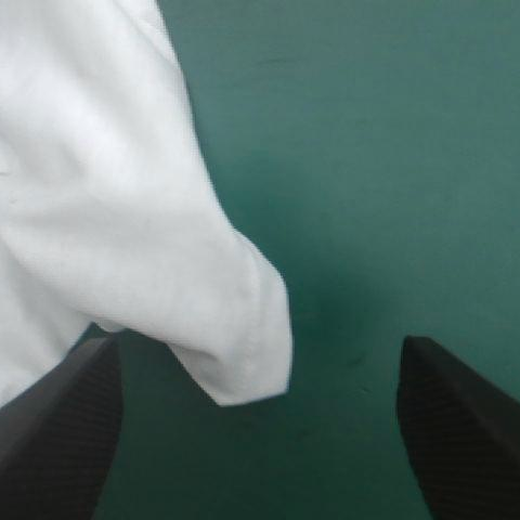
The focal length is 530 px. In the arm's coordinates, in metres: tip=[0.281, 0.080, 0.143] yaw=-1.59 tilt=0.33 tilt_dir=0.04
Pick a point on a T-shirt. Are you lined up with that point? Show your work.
T-shirt: pixel (62, 206)
Going straight down, the gripper lands at: (257, 330)
Gap right in the image ≈ -0.063 m
Gap up in the image ≈ 0.039 m
Image right, in the arm's axes = (cos(yaw), sin(yaw)) = (cos(-1.59), sin(-1.59)) = (-0.019, -1.000)
Image up, in the arm's axes = (-sin(yaw), cos(yaw)) = (1.000, -0.019)
Move = gap right × image right + gap up × image up = -0.063 × (-0.019, -1.000) + 0.039 × (1.000, -0.019) = (0.040, 0.062) m
New position = tip + move = (0.281, 0.080) + (0.040, 0.062) = (0.321, 0.142) m
Distance to move = √(0.040² + 0.062²) = 0.074 m
Lined up (within 0.02 m)? 0.074 ≥ 0.02, so no
